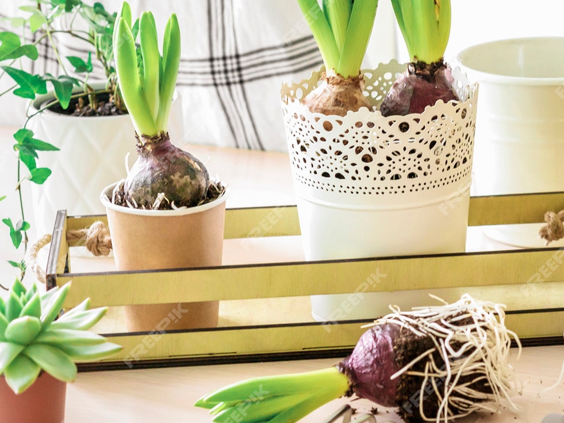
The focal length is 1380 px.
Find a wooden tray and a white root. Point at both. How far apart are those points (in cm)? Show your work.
Wooden tray: pixel (288, 284), depth ≈ 85.2 cm
White root: pixel (461, 357), depth ≈ 78.2 cm
Difference in the image plane ≈ 10.9 cm
Depth difference = 85.2 - 78.2 = 7.0 cm
Total distance = √(difference in the image plane² + depth difference²) = √(10.9² + 7.0²) = 13.0 cm
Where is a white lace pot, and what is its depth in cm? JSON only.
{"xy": [379, 184], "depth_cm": 86.1}
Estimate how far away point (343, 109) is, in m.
0.875
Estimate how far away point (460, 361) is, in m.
0.779
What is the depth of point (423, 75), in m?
0.886
